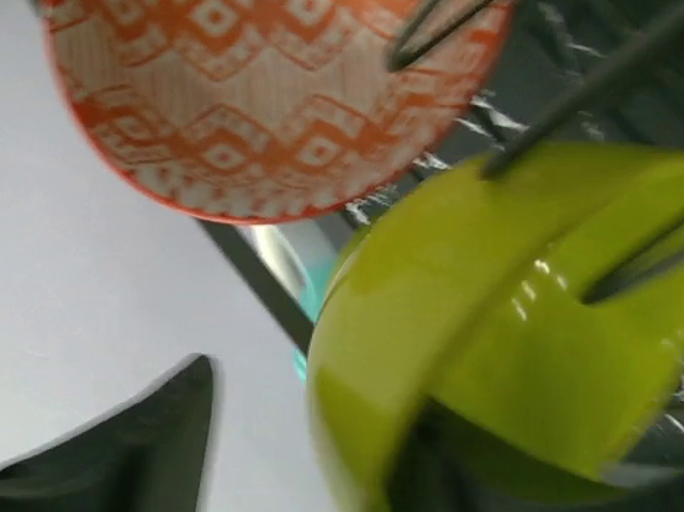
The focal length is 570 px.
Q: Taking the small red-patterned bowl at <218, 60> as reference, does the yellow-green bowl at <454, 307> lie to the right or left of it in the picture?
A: right
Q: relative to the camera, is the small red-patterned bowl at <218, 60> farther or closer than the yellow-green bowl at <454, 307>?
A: farther
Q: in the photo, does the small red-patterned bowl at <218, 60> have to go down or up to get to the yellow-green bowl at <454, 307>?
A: down
